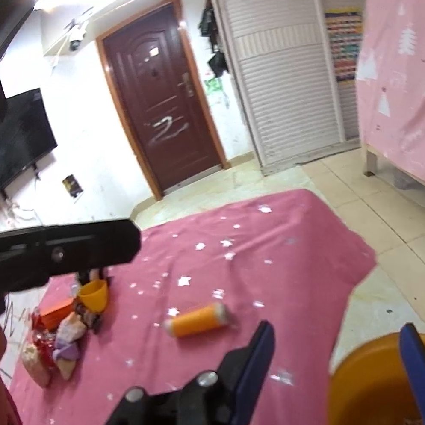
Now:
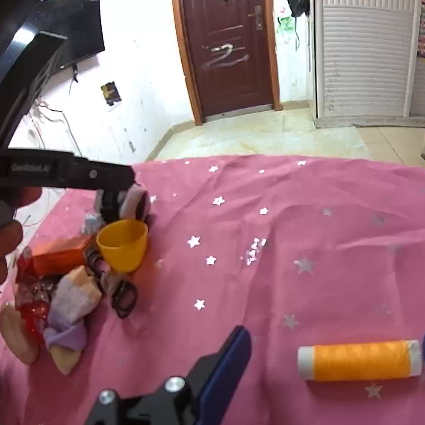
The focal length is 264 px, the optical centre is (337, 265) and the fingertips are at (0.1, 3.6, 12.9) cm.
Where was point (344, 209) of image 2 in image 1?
[209, 241]
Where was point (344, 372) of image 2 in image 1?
[186, 327]
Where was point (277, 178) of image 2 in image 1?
[177, 234]
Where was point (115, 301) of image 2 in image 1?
[93, 327]
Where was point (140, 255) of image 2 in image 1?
[105, 300]
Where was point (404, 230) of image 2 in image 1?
[244, 242]
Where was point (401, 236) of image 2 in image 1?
[241, 246]
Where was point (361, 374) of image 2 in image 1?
[194, 326]
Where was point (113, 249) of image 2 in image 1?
[88, 296]
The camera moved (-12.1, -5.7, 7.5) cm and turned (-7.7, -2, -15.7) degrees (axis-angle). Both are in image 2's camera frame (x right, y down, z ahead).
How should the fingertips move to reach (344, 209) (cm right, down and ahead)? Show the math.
Match in image 1: (209, 241)
Lens distortion: too large to triangulate
Depth by eye ≈ 19.1 cm
Right of the camera = (x − centre x) × depth ÷ focal length = (344 − 337) × 19.1 ÷ 264 = 0.5 cm
Down from the camera = (y − centre y) × depth ÷ focal length = (209 − 265) × 19.1 ÷ 264 = -4.1 cm
Offset = (right, down, depth) − fingertips = (0.5, -4.1, 19.1) − (0.1, 3.6, 12.9) = (0.4, -7.7, 6.2) cm
Between the fingers? no
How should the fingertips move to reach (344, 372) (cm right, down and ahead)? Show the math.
Match in image 1: (186, 327)
Lens distortion: too large to triangulate
Depth by eye ≈ 11.2 cm
Right of the camera ≈ 0.3 cm
Down from the camera ≈ 4.8 cm
Offset = (right, down, depth) − fingertips = (0.3, 4.8, 11.2) − (0.1, 3.6, 12.9) = (0.2, 1.2, -1.7) cm
Between the fingers? yes
